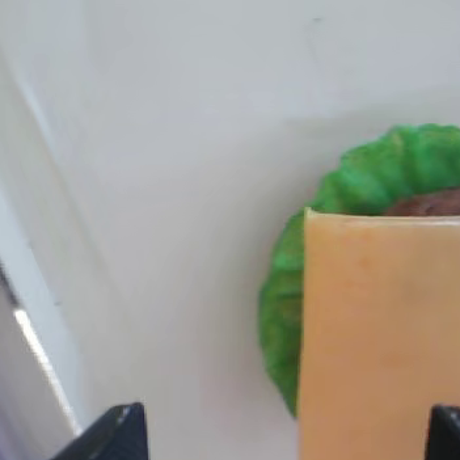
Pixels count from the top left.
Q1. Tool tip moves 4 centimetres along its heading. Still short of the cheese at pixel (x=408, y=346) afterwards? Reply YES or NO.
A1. YES

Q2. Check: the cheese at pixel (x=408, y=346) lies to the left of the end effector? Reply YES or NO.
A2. NO

